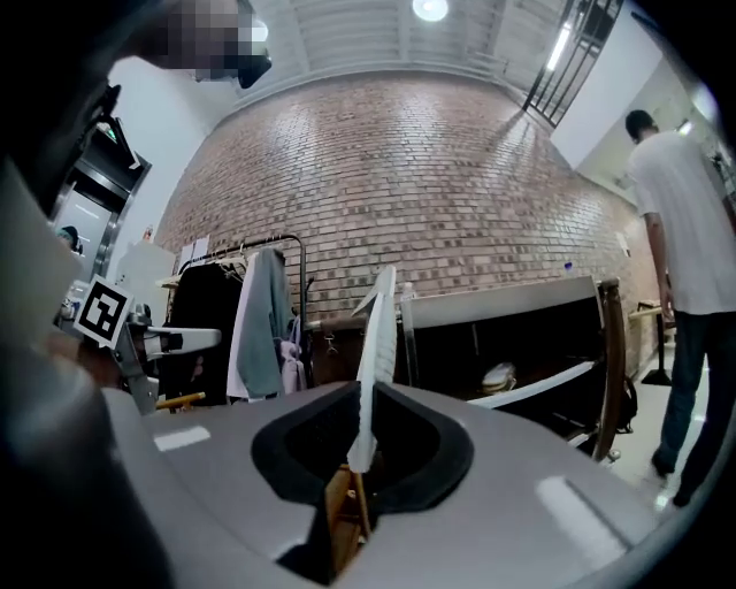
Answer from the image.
Input: What's the depth to the surface at <521, 380>?
[1] 243.6 cm [2] 45.5 cm [3] 139.3 cm [4] 79.6 cm
Output: 2
Input: Given 30 cm, is the cart near <506, 307> nearer the camera than that?
[1] No [2] Yes
Output: 1
Input: What is the depth value of the surface at <294, 161>?
[1] 63.0 cm [2] 124.5 cm [3] 31.9 cm [4] 16.1 cm
Output: 2
Input: Work out which of the surface at <436, 280> and the surface at <366, 143> is closer to the camera.
[1] the surface at <366, 143> [2] the surface at <436, 280>
Output: 2
Input: 68 cm: is the surface at <453, 219> farther than that from the camera?
[1] Yes [2] No
Output: 1
Input: Tell me how far into the scene the surface at <475, 213> sits, measured from the camera.
[1] 191.3 cm [2] 364.9 cm [3] 100.3 cm [4] 696.1 cm
Output: 3
Input: How far off is the surface at <331, 228> from whoever took this picture?
[1] 165.4 cm [2] 261.6 cm [3] 104.5 cm
Output: 3
